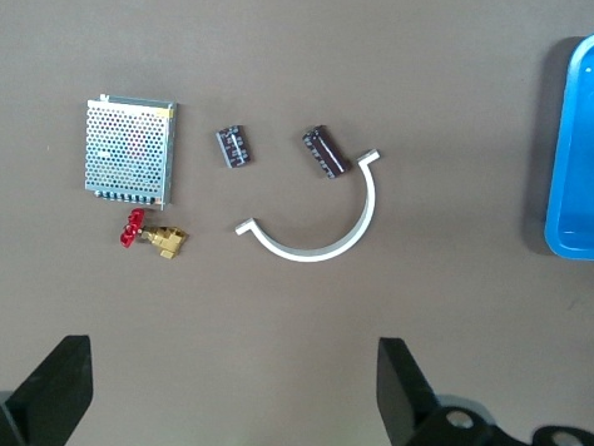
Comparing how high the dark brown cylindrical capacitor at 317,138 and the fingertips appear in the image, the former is higher.
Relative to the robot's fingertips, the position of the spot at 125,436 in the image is lower.
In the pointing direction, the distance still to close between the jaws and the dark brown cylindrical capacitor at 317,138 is 42.5 centimeters.
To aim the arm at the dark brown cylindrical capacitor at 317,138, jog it 7.3 centimeters to the right and 7.6 centimeters up.
